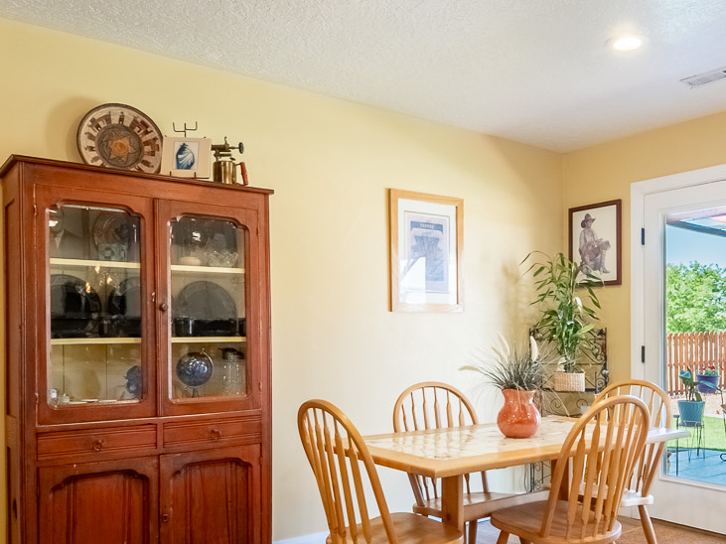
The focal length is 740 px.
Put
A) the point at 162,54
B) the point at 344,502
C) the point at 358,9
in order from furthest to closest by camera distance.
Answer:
the point at 162,54
the point at 358,9
the point at 344,502

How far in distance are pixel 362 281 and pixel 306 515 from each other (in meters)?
1.30

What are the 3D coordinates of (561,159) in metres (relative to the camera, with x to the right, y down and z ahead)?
(1.44, -0.77, 5.12)

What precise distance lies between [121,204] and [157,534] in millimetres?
1337

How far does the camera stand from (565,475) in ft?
8.78

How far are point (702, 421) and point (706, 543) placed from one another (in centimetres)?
71

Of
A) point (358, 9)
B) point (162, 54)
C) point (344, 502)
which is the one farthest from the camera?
point (162, 54)

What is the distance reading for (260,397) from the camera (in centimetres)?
333

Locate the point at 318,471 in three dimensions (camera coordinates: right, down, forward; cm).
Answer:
(-14, 73, 263)

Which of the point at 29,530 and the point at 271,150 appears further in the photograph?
the point at 271,150

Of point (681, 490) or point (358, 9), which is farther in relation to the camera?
point (681, 490)

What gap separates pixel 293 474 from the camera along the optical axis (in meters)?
3.83

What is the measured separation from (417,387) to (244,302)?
0.92 metres

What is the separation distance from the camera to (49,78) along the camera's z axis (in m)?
3.37

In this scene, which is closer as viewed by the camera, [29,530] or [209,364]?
[29,530]

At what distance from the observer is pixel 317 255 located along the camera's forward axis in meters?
4.00

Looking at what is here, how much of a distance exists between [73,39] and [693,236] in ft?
11.1

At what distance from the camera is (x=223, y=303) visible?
134 inches

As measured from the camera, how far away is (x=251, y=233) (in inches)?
134

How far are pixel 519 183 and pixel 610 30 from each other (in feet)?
5.90

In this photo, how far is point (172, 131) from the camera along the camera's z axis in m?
3.62

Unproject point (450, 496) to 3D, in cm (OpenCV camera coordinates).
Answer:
(36, 88, 274)

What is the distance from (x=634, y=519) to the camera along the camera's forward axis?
4243 mm
